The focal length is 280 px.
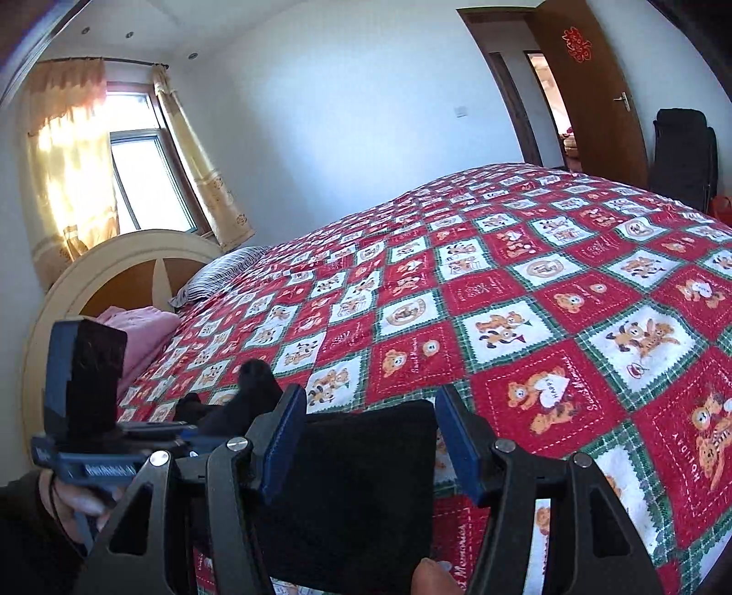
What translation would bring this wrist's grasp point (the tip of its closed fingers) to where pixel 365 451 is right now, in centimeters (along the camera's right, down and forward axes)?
(-0.3, 5.3, 3.8)

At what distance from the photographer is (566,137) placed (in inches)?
113.66

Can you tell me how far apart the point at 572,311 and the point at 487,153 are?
2383 millimetres

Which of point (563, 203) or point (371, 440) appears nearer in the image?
point (371, 440)

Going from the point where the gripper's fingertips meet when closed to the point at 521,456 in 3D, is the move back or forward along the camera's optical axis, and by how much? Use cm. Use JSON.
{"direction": "back", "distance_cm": 6.5}

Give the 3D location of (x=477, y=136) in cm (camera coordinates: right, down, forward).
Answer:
(92.4, -151.8, 190.4)

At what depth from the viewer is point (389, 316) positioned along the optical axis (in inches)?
14.68

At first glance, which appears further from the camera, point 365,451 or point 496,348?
point 496,348

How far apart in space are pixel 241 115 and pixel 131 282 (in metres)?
1.889

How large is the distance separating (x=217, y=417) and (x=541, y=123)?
4743mm

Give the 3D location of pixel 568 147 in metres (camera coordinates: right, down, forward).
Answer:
(3.139, -2.632, 2.970)

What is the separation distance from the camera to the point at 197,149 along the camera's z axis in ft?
5.002

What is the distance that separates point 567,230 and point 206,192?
213.4cm

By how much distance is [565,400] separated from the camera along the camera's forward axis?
149 mm

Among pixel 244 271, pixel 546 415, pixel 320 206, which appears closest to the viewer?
pixel 546 415

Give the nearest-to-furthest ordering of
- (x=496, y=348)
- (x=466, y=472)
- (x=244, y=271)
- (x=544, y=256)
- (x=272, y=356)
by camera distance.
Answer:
1. (x=466, y=472)
2. (x=496, y=348)
3. (x=544, y=256)
4. (x=272, y=356)
5. (x=244, y=271)

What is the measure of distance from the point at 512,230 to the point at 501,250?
0.084m

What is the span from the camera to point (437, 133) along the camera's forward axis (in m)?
1.944

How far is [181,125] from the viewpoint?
1.390 m

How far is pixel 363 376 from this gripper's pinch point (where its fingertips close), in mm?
163

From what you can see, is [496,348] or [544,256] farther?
[544,256]

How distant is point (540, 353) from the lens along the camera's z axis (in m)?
0.197

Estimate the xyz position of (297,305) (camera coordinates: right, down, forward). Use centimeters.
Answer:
(-14.9, -1.9, 57.4)

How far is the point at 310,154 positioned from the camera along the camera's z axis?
2118mm

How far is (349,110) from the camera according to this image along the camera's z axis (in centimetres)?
190.1

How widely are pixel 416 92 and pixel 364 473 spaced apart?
8.407 feet

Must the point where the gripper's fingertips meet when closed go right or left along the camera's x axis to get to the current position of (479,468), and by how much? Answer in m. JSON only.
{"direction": "right", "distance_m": 0.029}
